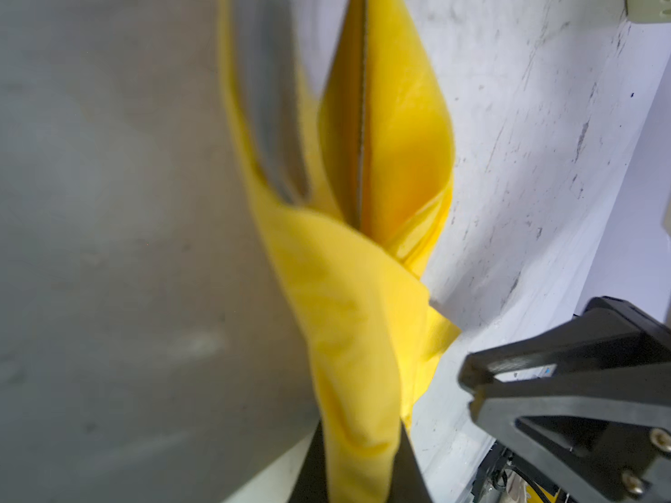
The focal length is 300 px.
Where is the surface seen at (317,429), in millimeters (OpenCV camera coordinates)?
(-4, 44, 83)

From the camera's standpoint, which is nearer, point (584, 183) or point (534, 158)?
point (534, 158)

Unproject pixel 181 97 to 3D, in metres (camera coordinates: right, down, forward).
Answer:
(-0.023, -0.021, 0.047)

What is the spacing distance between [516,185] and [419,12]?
106mm

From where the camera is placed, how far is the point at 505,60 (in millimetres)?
101

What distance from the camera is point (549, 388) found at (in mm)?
109

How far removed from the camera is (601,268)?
523mm

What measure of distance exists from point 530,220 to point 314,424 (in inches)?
6.49

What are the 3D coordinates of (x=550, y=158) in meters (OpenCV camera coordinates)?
(0.127, -0.051, 0.169)

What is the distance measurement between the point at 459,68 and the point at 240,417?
0.106m

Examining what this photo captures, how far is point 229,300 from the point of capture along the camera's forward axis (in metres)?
0.064

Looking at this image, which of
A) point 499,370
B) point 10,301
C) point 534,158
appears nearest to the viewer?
point 10,301

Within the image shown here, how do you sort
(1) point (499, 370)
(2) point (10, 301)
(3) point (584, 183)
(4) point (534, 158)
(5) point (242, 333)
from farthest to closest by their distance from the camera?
(3) point (584, 183)
(4) point (534, 158)
(1) point (499, 370)
(5) point (242, 333)
(2) point (10, 301)

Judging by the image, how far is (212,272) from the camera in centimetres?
6.0

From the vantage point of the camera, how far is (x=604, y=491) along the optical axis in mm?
113

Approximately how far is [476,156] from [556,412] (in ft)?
0.309

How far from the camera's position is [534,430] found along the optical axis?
119 mm

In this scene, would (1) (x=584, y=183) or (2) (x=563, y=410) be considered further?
(1) (x=584, y=183)

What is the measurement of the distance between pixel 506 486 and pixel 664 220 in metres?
0.407

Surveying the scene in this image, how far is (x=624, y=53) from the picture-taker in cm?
21.0

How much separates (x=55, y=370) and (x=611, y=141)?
0.412 meters

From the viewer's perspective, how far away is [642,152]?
43.6 cm

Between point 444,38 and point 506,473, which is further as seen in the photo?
point 506,473
